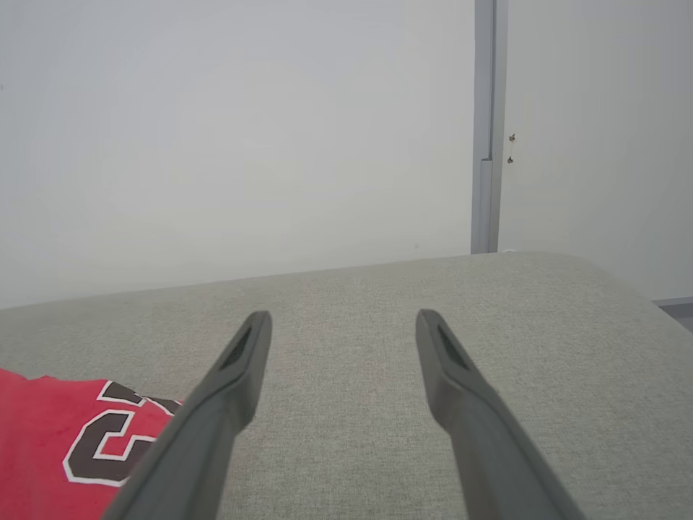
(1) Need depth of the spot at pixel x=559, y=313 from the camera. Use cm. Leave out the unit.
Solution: 34.6
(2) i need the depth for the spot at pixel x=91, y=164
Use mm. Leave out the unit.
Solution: 628
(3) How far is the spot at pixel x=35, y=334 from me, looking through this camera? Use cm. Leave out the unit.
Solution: 43.3
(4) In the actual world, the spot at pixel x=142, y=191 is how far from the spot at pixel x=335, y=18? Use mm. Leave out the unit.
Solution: 434
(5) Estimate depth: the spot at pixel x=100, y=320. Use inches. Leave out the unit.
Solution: 17.4
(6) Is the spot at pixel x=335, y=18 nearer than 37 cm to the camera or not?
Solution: no
